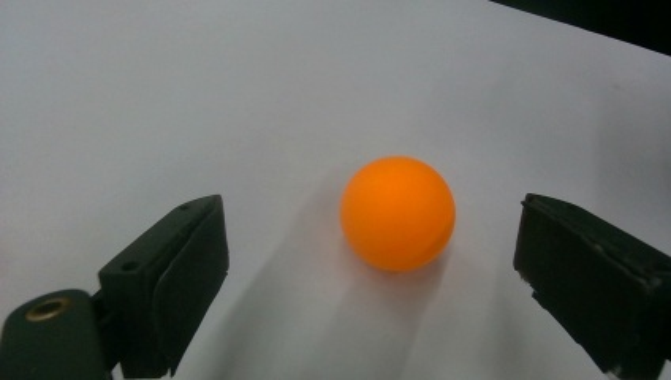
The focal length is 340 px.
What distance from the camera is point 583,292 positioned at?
0.071m

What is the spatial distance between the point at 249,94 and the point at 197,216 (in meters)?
0.126

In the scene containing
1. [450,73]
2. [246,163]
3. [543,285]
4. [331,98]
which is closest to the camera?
[543,285]

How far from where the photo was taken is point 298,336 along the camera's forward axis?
0.370 ft

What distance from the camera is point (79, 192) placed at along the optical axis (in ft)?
0.454

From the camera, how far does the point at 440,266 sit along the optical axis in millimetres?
135

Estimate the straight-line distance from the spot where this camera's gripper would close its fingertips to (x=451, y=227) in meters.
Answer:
0.029

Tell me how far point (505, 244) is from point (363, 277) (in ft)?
0.213

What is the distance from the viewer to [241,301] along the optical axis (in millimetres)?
118

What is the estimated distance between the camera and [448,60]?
0.239 meters

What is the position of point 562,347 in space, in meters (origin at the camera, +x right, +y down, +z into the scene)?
(0.080, 0.056, 0.120)

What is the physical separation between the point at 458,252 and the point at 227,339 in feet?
0.305

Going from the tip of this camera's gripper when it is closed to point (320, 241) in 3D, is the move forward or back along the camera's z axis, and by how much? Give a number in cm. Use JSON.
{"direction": "forward", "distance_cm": 2.3}

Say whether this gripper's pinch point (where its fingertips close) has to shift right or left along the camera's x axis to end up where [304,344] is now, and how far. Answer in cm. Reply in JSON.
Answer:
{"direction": "left", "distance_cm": 2.0}

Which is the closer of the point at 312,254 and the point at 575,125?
the point at 312,254

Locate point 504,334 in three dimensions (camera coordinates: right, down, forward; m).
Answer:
(0.060, 0.051, 0.121)

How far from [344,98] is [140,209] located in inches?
4.68

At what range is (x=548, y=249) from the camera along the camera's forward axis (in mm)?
81

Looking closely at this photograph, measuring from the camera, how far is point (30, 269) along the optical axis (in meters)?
0.117

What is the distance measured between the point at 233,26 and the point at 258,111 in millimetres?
95

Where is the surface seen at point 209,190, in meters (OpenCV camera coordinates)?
(-0.054, 0.000, 0.146)

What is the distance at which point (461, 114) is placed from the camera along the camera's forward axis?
7.89 inches

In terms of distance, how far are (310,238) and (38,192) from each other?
4.35 inches

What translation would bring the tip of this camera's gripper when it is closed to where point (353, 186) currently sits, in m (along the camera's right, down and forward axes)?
(-0.004, -0.009, 0.001)

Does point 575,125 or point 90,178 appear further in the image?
point 575,125

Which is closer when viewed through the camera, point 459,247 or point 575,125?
point 459,247

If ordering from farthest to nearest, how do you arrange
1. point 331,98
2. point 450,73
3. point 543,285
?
point 450,73, point 331,98, point 543,285
